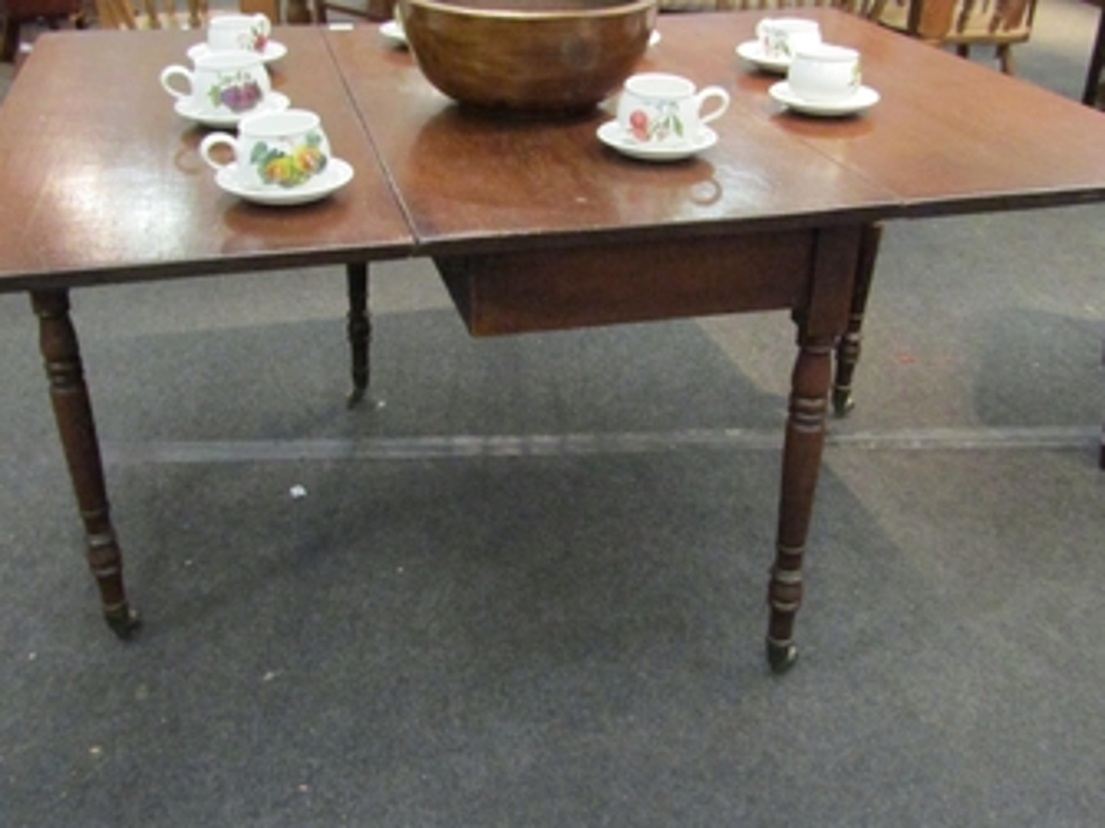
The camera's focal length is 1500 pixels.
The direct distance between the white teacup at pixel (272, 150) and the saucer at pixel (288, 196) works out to 54 mm.
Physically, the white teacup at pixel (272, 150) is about 133 mm in length.
